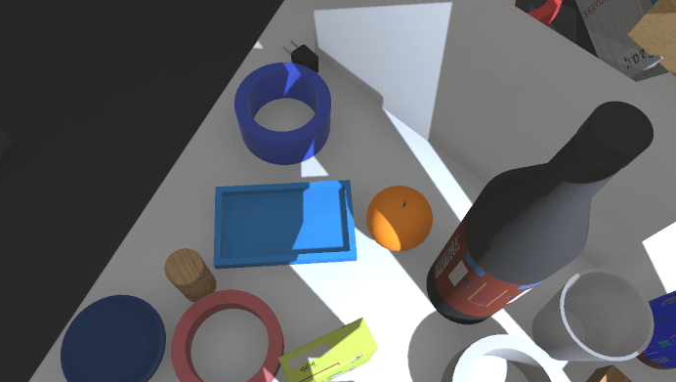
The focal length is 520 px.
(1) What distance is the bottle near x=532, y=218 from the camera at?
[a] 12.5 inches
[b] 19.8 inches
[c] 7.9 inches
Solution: a
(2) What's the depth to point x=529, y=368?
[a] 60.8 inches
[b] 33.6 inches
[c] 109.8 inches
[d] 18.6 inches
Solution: d
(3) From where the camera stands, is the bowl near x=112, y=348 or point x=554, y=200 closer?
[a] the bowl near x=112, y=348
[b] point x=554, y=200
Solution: b
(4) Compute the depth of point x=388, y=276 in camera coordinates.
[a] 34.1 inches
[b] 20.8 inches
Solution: b
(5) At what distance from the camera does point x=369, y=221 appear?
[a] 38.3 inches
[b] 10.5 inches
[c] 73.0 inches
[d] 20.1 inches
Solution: d
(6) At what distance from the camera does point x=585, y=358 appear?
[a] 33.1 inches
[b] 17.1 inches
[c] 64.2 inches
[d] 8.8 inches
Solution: b
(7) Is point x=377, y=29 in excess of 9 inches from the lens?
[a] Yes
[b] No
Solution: a
